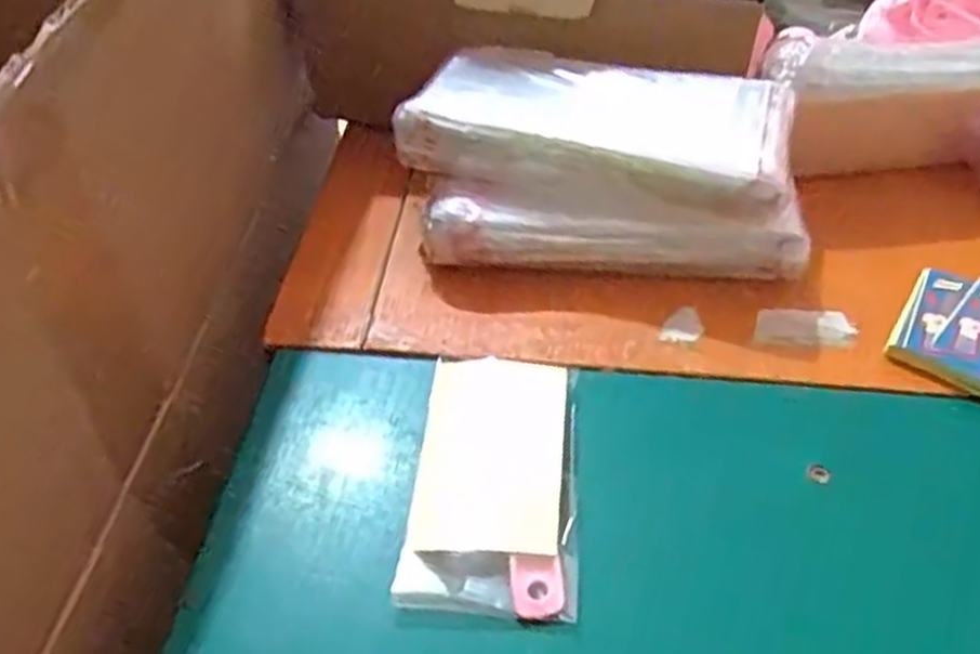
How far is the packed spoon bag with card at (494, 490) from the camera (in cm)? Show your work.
Edges: (483, 357), (485, 616)
Physical span ≈ 11.1 cm
Span in the image = √((485 - 483)² + (616 - 357)²) = 259 px
Focal length ≈ 860 px
Distance from the camera = focal length × physical span / span in the image = 860 × 11.1 / 259 = 36.9 cm
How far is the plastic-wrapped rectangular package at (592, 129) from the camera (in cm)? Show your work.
Edges: (397, 106), (788, 149)
Physical span ≈ 20.0 cm
Span in the image = √((788 - 397)² + (149 - 106)²) = 393 px
Distance from the camera = focal length × physical span / span in the image = 860 × 20.0 / 393 = 43.8 cm
